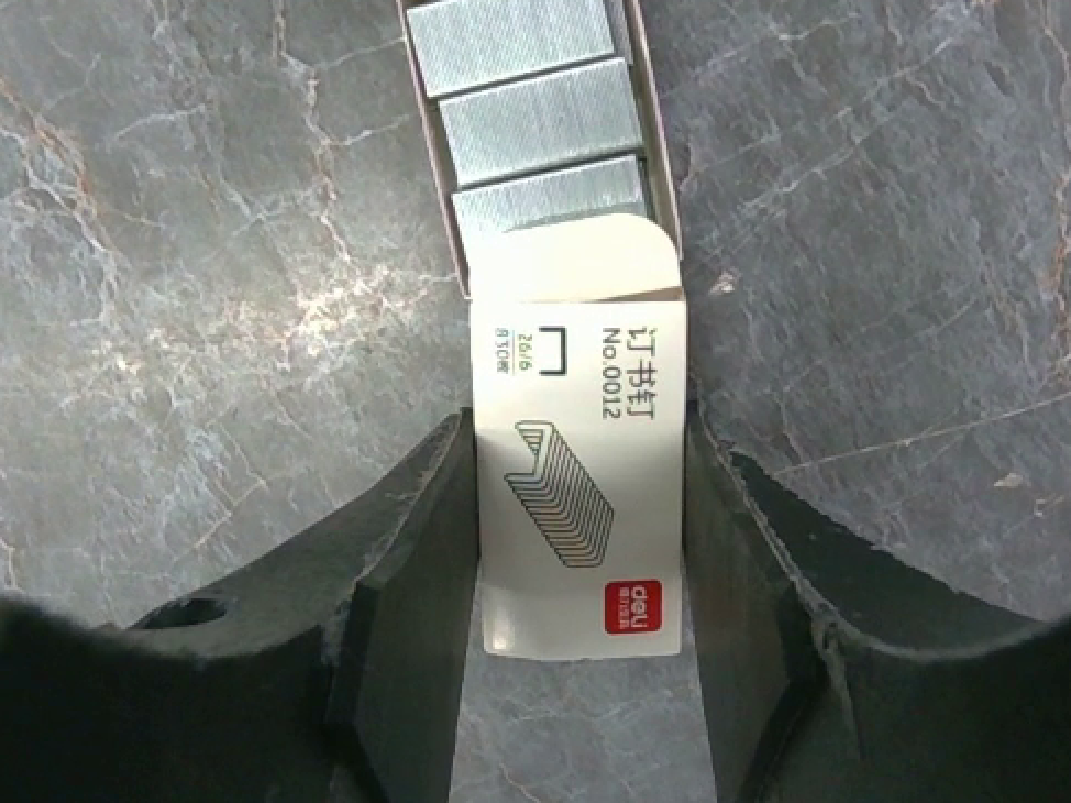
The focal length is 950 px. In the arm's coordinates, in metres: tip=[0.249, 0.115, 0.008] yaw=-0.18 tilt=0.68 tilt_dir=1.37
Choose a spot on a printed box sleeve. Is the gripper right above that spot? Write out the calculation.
Printed box sleeve: pixel (579, 518)
Spot straight below the gripper: (579, 429)
Gap right in the picture ≈ -0.001 m
Gap up in the picture ≈ -0.008 m
Picture right, in the arm's axes = (cos(yaw), sin(yaw)) = (cos(-0.18), sin(-0.18)) = (0.984, -0.179)
Picture up, in the arm's axes = (-sin(yaw), cos(yaw)) = (0.179, 0.984)
Move = gap right × picture right + gap up × picture up = -0.001 × (0.984, -0.179) + (-0.008) × (0.179, 0.984) = (-0.002, -0.008) m
New position = tip + move = (0.249, 0.115) + (-0.002, -0.008) = (0.247, 0.107) m
Length of the move = √((-0.002)² + (-0.008)²) = 0.008 m
Lined up (within 0.02 m)? 0.008 < 0.02, so yes
